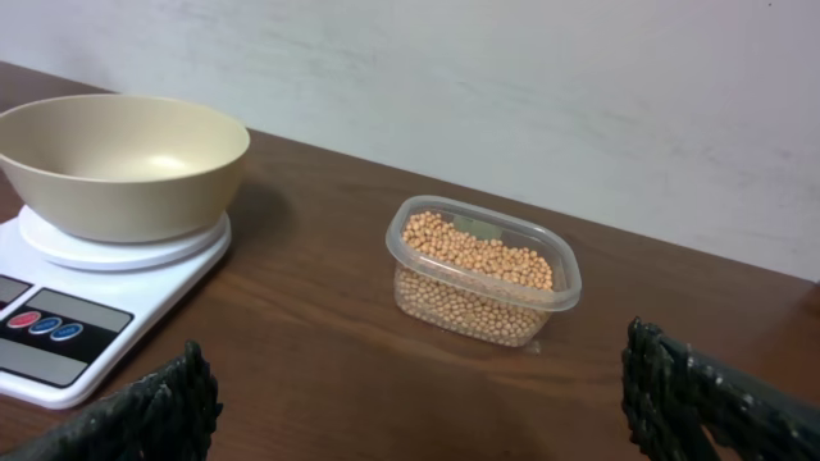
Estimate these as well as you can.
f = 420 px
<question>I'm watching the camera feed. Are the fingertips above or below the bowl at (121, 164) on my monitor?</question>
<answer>below</answer>
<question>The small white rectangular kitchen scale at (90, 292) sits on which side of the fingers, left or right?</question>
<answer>left</answer>
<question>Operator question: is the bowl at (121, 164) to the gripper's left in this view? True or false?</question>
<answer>true</answer>
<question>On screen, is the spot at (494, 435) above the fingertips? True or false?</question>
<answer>false</answer>
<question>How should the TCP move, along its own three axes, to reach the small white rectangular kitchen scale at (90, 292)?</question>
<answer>left by 214 mm, then down by 83 mm, then forward by 161 mm</answer>
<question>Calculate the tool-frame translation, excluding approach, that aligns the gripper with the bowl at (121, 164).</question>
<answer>left by 258 mm, then down by 30 mm</answer>
